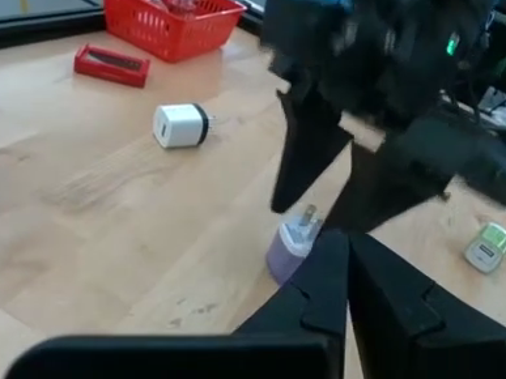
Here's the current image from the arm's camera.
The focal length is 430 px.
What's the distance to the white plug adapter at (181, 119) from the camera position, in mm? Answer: About 328 millimetres
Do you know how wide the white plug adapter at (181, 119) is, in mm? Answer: About 44 millimetres
